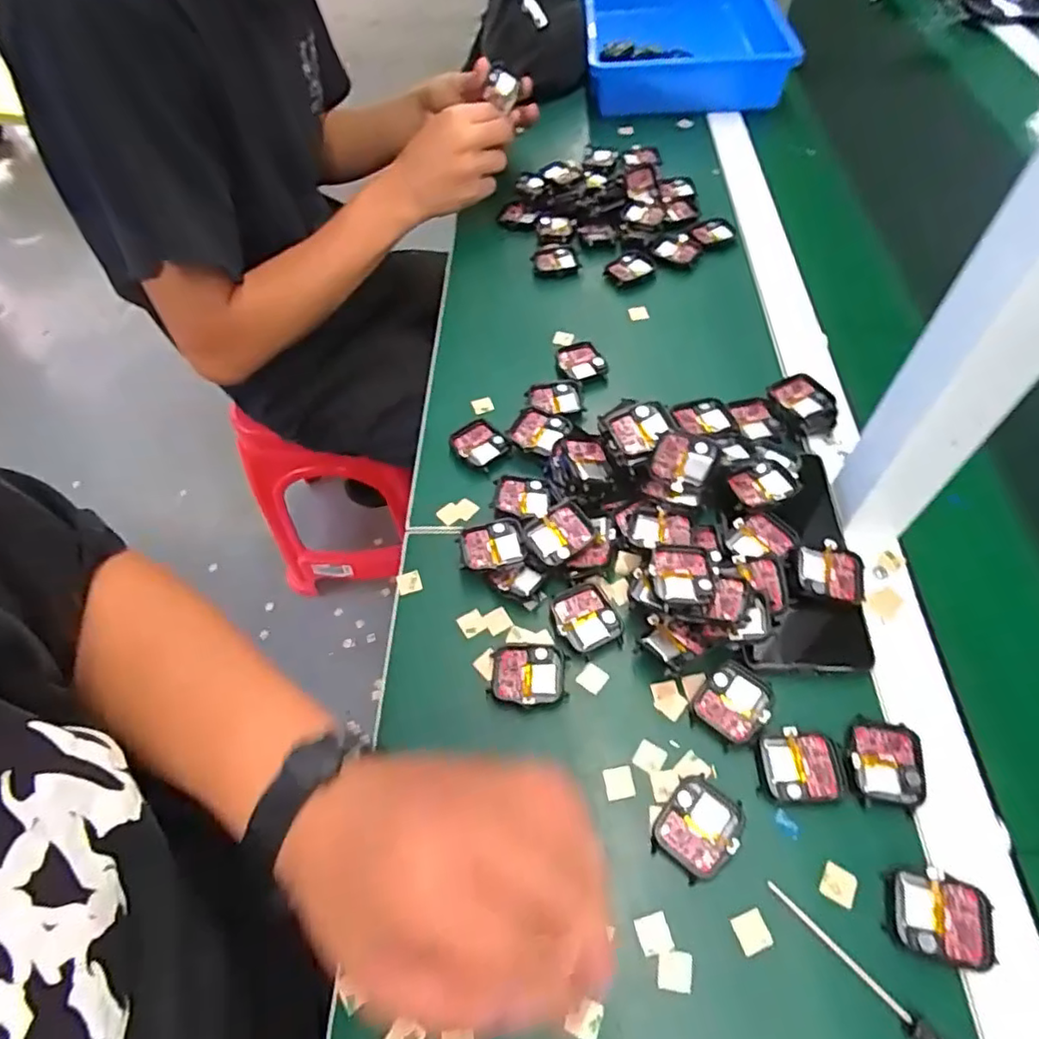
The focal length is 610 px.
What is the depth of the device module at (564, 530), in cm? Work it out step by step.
Edges: (528, 557), (588, 517)
Physical size ≈ 4.8 cm
Apparent size = √((588 - 528)² + (557 - 517)²) = 72 px
Distance = focal length × physical size / apparent size = 610 × 4.8 / 72 = 40.7 cm
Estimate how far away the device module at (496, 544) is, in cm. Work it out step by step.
Edges: (460, 553), (523, 539)
Physical size ≈ 4.4 cm
Apparent size = √((523 - 460)² + (553 - 539)²) = 65 px
Distance = focal length × physical size / apparent size = 610 × 4.4 / 65 = 41.3 cm
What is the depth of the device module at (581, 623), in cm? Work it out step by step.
Edges: (569, 589), (599, 649)
Physical size ≈ 4.3 cm
Apparent size = √((599 - 569)² + (649 - 589)²) = 67 px
Distance = focal length × physical size / apparent size = 610 × 4.3 / 67 = 39.1 cm
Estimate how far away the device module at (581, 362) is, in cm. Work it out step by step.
Edges: (556, 363), (606, 363)
Physical size ≈ 4.3 cm
Apparent size = 606 - 556 = 50 px
Distance = focal length × physical size / apparent size = 610 × 4.3 / 50 = 52.5 cm
